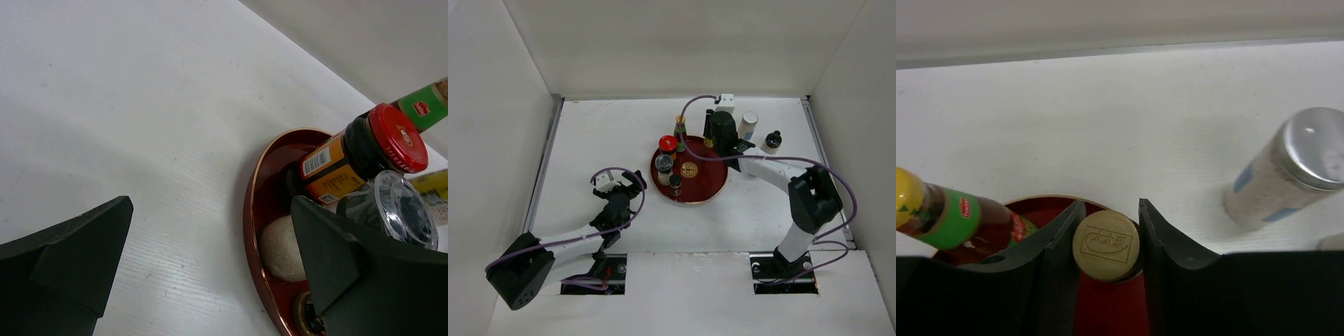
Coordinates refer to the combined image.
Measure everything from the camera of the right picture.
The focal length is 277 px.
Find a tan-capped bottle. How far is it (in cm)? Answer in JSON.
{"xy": [1105, 245], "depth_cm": 9.9}
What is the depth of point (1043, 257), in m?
0.074
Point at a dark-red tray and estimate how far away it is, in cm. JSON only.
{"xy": [1040, 202], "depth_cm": 31.5}
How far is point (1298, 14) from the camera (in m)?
0.383
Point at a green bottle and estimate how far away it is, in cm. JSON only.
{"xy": [948, 213], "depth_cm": 16.8}
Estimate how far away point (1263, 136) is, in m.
0.349
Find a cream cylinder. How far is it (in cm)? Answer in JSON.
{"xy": [1278, 178], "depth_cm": 20.2}
